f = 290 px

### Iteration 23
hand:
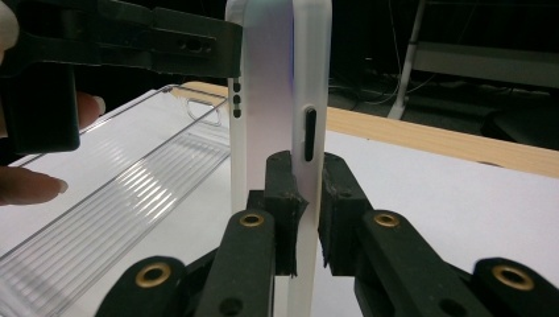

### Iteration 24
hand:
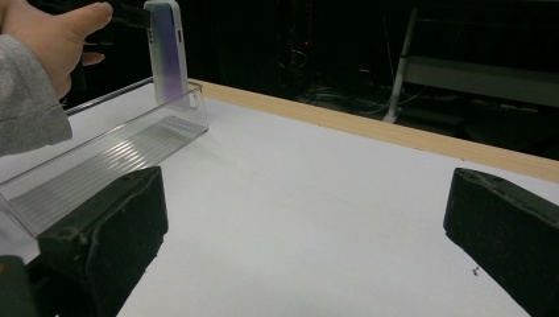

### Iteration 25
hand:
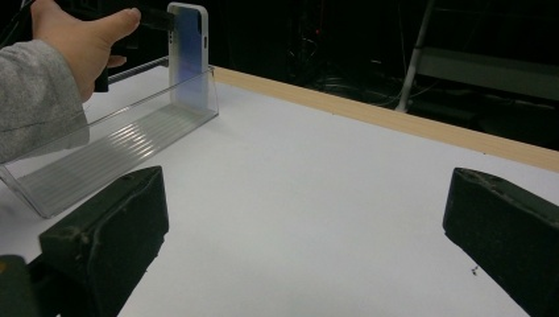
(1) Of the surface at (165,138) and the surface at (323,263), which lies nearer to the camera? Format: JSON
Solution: {"answer": "surface at (323,263)"}
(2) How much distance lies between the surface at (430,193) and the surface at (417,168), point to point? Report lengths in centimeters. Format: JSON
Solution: {"answer_cm": 4.0}
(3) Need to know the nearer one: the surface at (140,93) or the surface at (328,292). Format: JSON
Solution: {"answer": "surface at (328,292)"}
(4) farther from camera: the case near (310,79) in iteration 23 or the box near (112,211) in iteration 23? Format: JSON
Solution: {"answer": "box"}
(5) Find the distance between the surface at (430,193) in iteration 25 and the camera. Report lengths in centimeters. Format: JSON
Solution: {"answer_cm": 29.8}
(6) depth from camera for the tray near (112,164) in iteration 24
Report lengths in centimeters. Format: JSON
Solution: {"answer_cm": 37.8}
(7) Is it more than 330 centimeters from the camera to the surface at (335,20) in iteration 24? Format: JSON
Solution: {"answer": false}
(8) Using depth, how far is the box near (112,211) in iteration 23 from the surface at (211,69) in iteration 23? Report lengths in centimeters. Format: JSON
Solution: {"answer_cm": 23.9}
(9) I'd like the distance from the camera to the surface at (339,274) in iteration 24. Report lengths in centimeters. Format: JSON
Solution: {"answer_cm": 24.4}
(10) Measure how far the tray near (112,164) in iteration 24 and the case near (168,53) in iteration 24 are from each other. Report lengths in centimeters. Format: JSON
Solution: {"answer_cm": 16.8}
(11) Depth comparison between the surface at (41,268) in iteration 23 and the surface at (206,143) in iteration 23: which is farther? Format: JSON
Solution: {"answer": "surface at (206,143) in iteration 23"}
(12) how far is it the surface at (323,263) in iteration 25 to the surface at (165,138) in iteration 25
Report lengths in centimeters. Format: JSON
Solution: {"answer_cm": 25.7}
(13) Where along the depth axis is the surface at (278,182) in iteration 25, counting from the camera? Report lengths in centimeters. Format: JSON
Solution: {"answer_cm": 31.5}
